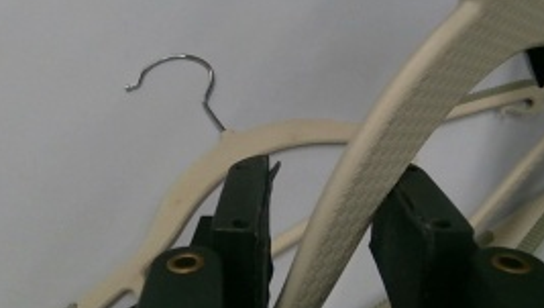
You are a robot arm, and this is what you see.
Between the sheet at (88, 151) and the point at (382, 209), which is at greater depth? The sheet at (88, 151).
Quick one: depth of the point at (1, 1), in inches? Around 12.9 inches.
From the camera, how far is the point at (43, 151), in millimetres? Around 244 millimetres.
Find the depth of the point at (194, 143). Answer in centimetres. Around 24.6 centimetres.
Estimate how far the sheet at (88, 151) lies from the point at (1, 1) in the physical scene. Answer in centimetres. Around 16.9 centimetres.
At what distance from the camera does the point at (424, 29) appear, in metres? Around 0.299 metres.
